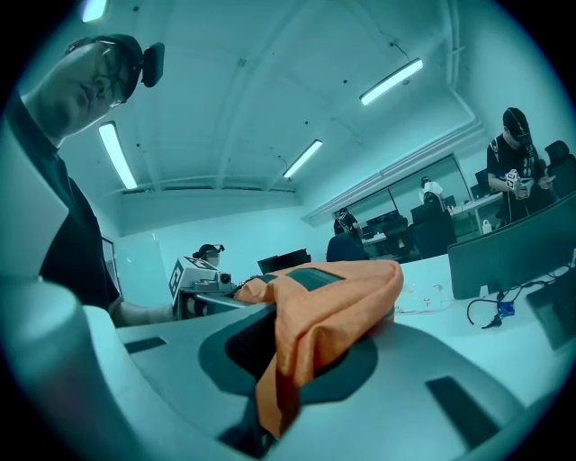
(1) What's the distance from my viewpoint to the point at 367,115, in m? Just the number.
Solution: 2.19
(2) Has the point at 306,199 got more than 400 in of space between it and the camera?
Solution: no
